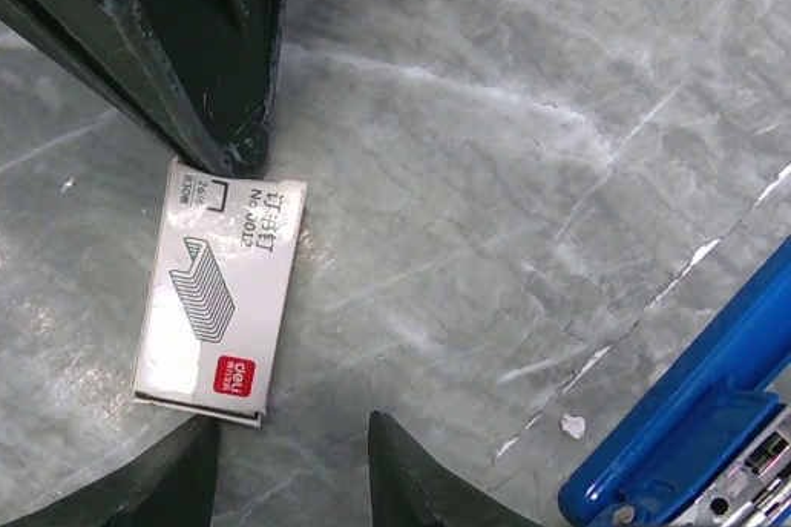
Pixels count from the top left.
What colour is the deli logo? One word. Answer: Red
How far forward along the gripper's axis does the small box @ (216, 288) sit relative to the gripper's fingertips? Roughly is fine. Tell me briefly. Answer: About 23 millimeters, forward only.
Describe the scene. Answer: A small white box with a drawing of staples and a red logo lies on a grey marble-patterned surface, touching a dark, scuffed object at the top. Part of a blue object with metal parts shows at the lower right. Two dark gripper fingers reach in from the bottom edge.
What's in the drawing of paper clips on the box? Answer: It shows staples, not paper clips.
